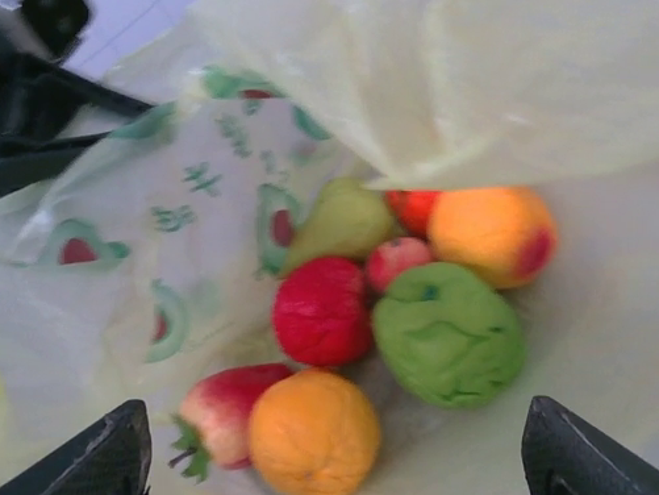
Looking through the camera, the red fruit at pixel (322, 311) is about 0.295 m away.
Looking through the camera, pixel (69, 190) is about 0.227 m away.
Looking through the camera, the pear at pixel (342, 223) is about 0.326 m away.
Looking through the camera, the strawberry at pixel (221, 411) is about 0.289 m away.
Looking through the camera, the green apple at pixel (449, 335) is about 0.245 m away.
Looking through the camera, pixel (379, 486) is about 0.275 m away.
